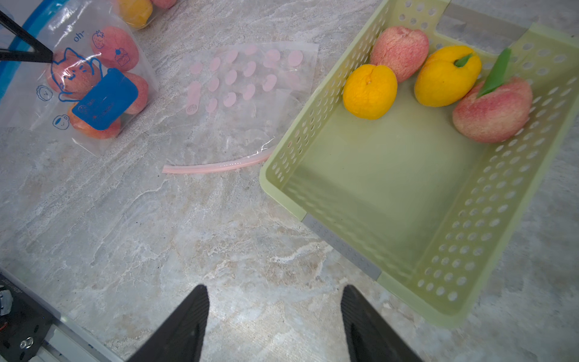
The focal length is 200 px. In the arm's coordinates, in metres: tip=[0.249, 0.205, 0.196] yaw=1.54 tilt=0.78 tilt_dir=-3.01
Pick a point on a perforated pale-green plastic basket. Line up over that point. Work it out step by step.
Perforated pale-green plastic basket: pixel (489, 187)
Spot straight below the gripper: (299, 266)
Offset right in the picture ≈ 0.212 m
Offset up in the picture ≈ 0.083 m
Picture right, in the arm's axes = (cos(yaw), sin(yaw)) = (cos(1.54), sin(1.54)) = (0.031, 1.000)
Picture up, in the arm's axes = (-sin(yaw), cos(yaw)) = (-1.000, 0.031)
Move = offset right × picture right + offset up × picture up = 0.212 × (0.031, 1.000) + 0.083 × (-1.000, 0.031) = (-0.076, 0.215) m
Goal = tip + move = (0.249, 0.205) + (-0.076, 0.215) = (0.173, 0.420) m
Distance to move = √((-0.076)² + 0.215²) = 0.228 m
Already lined up (within 0.02 m)? 0.228 ≥ 0.02, so no
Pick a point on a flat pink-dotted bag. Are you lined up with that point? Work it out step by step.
Flat pink-dotted bag: pixel (247, 93)
Spot straight below the gripper: (299, 266)
Offset right in the picture ≈ -0.083 m
Offset up in the picture ≈ 0.258 m
Picture right, in the arm's axes = (cos(yaw), sin(yaw)) = (cos(1.54), sin(1.54)) = (0.031, 1.000)
Picture up, in the arm's axes = (-sin(yaw), cos(yaw)) = (-1.000, 0.031)
Move = offset right × picture right + offset up × picture up = -0.083 × (0.031, 1.000) + 0.258 × (-1.000, 0.031) = (-0.261, -0.075) m
Goal = tip + move = (0.249, 0.205) + (-0.261, -0.075) = (-0.012, 0.130) m
Distance to move = √((-0.261)² + (-0.075)²) = 0.272 m
Lined up (within 0.02 m)? 0.272 ≥ 0.02, so no
